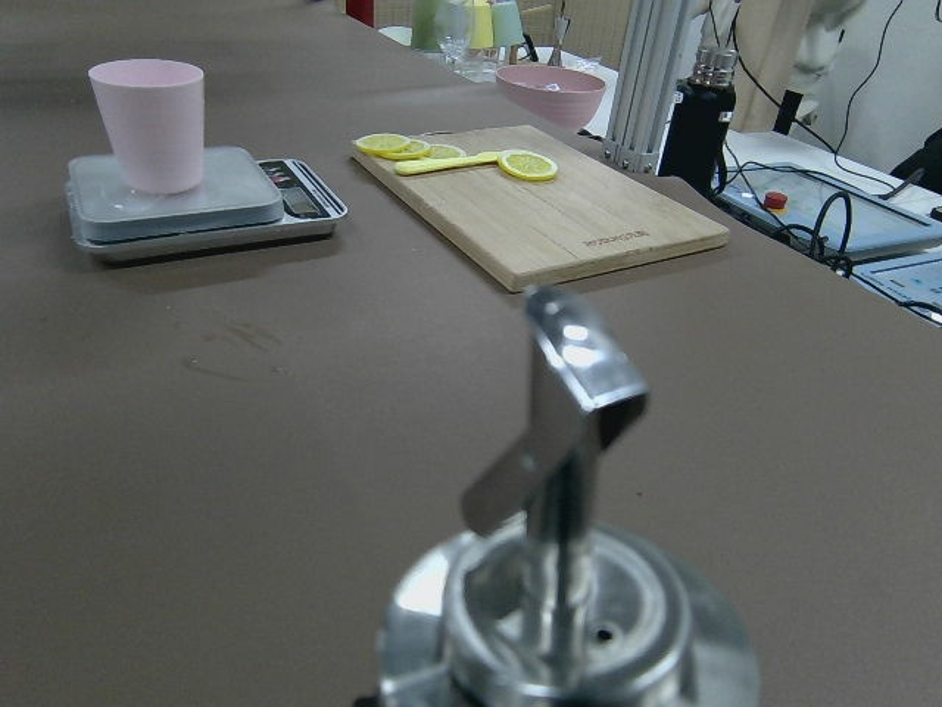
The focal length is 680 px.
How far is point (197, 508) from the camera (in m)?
0.321
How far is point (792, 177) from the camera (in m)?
1.050
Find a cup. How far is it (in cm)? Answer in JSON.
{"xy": [149, 99], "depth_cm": 46.7}
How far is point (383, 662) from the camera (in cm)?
15.2
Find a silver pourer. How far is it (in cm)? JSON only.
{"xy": [540, 607], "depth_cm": 14.4}
